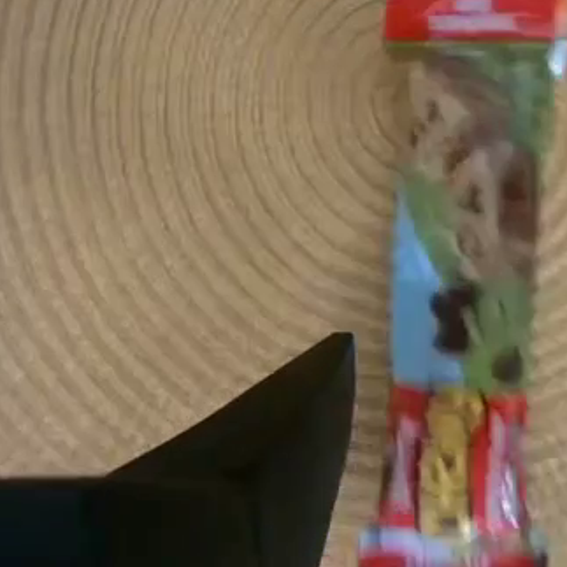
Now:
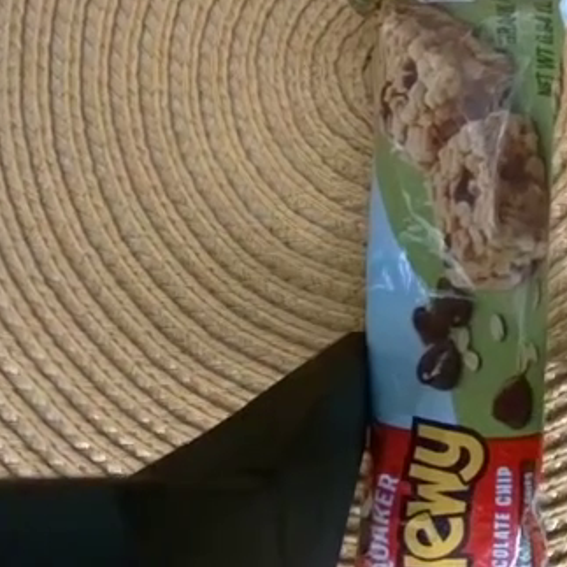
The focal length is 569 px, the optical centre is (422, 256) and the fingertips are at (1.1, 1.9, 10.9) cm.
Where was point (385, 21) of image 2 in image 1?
[415, 68]
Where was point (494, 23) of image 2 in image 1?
[499, 72]
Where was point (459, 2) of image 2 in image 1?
[473, 55]
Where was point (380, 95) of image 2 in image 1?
[408, 126]
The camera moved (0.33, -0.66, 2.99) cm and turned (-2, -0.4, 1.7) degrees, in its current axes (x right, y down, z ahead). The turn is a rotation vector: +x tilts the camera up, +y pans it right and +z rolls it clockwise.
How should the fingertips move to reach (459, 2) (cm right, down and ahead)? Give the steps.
Same point in image 1: (473, 55)
Lens distortion: small
With the camera's turn undone = (473, 55) rotated by (2, 0.4, -1.7) degrees = (471, 31)
Disparity in y = 31 − 2 = 29 px
Pixels from centre = 31 − 256 = -225 px
Depth = (focal length × move down − pixels from centre × move ahead) ÷ disparity = (569 × (-0.66) − (-225) × 2.99) ÷ 29 = (-375.54 − (-672.75)) ÷ 29 = 297.21 ÷ 29 = 10.2 cm
Right of the camera = (x − centre x) × depth ÷ focal length = (459 − 422) × 10.2 ÷ 569 = 0.7 cm
Down from the camera = (y − centre y) × depth ÷ focal length = (2 − 256) × 10.2 ÷ 569 = -4.6 cm
From the fingertips = (right, down, depth) − fingertips = (0.7, -4.6, 10.2) − (1.1, 1.9, 10.9) = (-0.4, -6.5, -0.7) cm
Is that point where the fingertips would close? no
